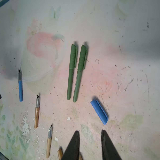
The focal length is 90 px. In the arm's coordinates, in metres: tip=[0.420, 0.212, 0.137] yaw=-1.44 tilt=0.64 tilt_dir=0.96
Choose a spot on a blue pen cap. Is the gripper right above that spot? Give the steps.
Blue pen cap: pixel (99, 112)
Spot straight below the gripper: (114, 105)
Gap right in the image ~ -0.030 m
Gap up in the image ~ -0.016 m
Image right, in the arm's axes = (cos(yaw), sin(yaw)) = (cos(-1.44), sin(-1.44)) = (0.130, -0.991)
Image up, in the arm's axes = (-sin(yaw), cos(yaw)) = (0.991, 0.130)
Move = gap right * image right + gap up * image up = -0.030 * (0.130, -0.991) + (-0.016) * (0.991, 0.130) = (-0.020, 0.028) m
New position = tip + move = (0.420, 0.212) + (-0.020, 0.028) = (0.400, 0.240) m
Distance to move = sqrt((-0.020)**2 + 0.028**2) = 0.034 m
Lined up (within 0.02 m)? 0.034 >= 0.02, so no
